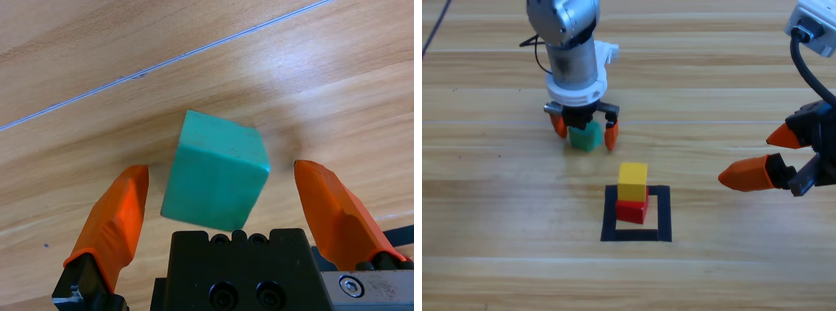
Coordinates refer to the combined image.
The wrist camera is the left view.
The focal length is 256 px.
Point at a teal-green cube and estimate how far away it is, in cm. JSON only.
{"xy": [217, 170], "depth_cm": 10.5}
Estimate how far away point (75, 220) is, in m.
0.178
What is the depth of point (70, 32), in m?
0.117
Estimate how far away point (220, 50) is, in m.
0.119
